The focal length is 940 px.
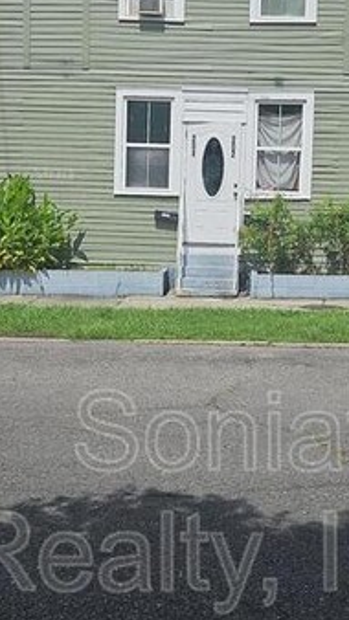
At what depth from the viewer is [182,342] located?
1068 centimetres

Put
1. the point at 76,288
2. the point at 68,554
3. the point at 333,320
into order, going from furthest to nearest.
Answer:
1. the point at 76,288
2. the point at 333,320
3. the point at 68,554

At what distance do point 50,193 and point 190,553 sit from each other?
12.6m

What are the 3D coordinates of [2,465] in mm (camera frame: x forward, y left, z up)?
(5755, 1021, -917)

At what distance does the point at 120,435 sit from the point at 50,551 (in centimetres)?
212

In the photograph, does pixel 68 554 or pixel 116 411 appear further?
pixel 116 411

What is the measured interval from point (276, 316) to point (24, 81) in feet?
22.8

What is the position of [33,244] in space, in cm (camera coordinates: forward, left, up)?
(1451, 216, 102)

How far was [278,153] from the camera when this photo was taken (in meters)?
15.8

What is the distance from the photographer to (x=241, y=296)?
14550 mm

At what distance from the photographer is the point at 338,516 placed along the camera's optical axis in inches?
191

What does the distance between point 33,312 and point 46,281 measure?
79.4 inches

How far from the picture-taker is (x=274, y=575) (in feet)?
13.6

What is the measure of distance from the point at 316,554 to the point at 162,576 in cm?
74

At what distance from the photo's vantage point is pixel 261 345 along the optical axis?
10532 millimetres

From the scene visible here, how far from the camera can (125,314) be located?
1219 cm

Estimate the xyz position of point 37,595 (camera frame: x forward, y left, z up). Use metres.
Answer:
(3.93, 0.55, -1.15)

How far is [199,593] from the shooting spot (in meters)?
3.94

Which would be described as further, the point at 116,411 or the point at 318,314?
the point at 318,314

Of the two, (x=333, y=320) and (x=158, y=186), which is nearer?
(x=333, y=320)

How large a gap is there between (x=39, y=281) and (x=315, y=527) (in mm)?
10126

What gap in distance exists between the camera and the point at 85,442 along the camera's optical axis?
6281 mm

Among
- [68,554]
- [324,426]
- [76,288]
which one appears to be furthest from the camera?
[76,288]
